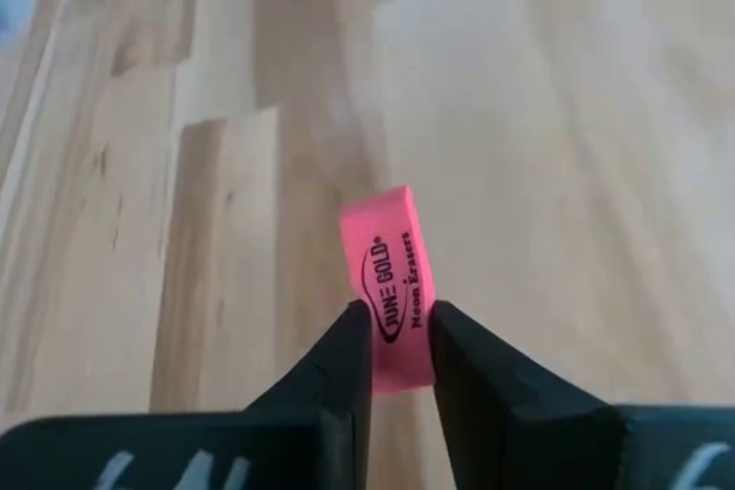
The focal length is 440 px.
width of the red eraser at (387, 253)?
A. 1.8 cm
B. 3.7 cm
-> A
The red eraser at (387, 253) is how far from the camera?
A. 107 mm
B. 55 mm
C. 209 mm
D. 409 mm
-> A
